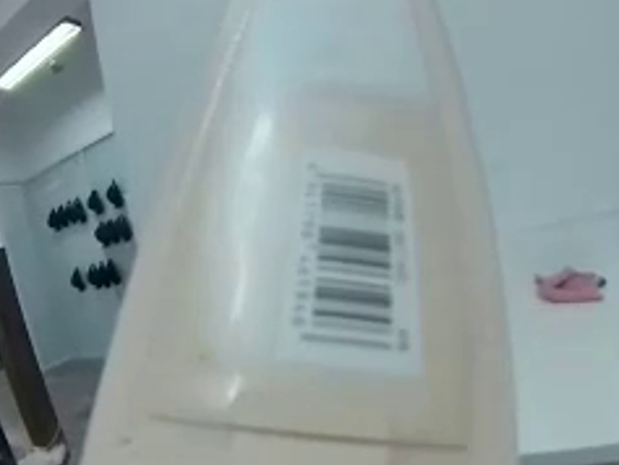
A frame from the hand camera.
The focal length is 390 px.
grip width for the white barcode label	1.0 in
